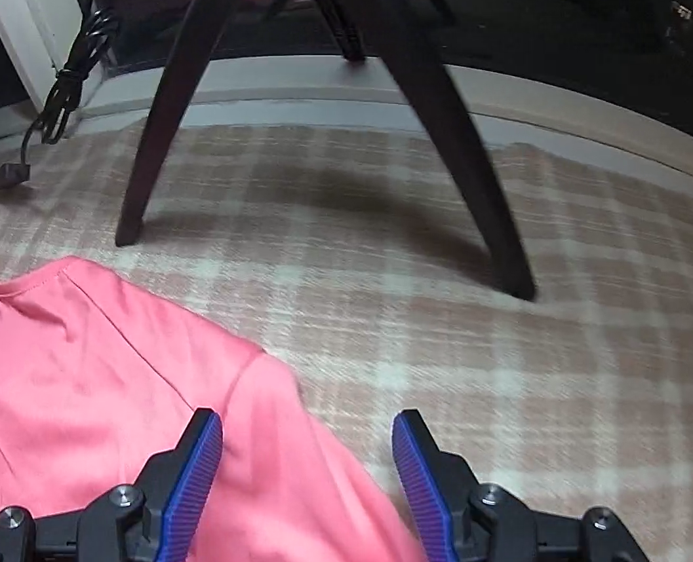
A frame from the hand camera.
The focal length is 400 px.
Measured in 3D, the distance from the checked cloth at 533,367 to the spot at 569,483 is 5.0 centimeters.
The real-world distance between the spot at 179,502 and the spot at 421,378 is approximately 10.3 centimeters.
The spot at 372,443 and the spot at 325,305 sit about 6.1 centimeters from each other.
The range from the camera to the checked cloth at 533,367 is 15.2 centimeters.
